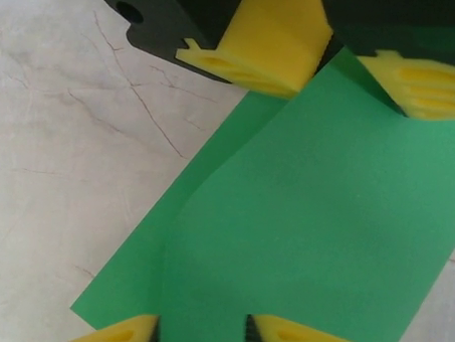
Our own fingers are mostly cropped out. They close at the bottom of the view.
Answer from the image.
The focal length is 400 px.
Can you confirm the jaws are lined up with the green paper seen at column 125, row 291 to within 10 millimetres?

No.

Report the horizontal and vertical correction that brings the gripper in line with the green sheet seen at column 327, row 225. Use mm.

Go 39 millimetres to the right and 6 millimetres up.

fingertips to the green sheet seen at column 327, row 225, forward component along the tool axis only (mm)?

That'd be 39 millimetres.

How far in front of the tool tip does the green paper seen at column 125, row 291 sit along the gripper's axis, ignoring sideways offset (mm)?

Roughly 30 millimetres ahead of the tips.

